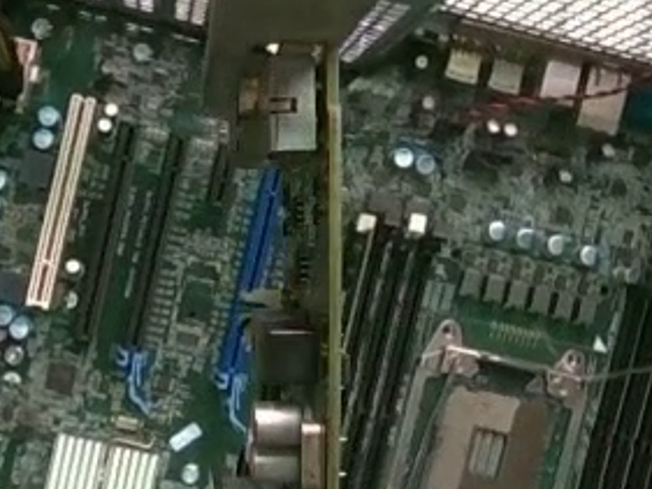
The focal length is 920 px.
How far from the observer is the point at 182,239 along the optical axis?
1.224 feet

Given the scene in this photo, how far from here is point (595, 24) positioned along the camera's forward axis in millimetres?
341

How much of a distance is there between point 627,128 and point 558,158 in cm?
3.2

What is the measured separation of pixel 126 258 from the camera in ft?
1.208

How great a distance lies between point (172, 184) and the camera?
0.366 metres

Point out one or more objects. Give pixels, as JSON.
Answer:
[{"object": "gpu", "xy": [330, 369]}]

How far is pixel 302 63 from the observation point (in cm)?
12.9

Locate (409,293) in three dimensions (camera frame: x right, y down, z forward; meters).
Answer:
(0.034, 0.021, 0.389)

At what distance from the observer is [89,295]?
356 millimetres

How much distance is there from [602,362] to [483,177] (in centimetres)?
9.5

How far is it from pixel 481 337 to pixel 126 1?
20.0 centimetres

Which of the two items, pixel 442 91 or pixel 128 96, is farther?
pixel 442 91

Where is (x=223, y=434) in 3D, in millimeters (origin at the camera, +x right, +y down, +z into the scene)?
(-43, 79, 374)

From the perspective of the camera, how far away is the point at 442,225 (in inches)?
14.88

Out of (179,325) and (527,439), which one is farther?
(527,439)

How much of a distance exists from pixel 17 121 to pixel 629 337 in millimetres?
273

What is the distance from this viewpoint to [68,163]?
1.155 feet
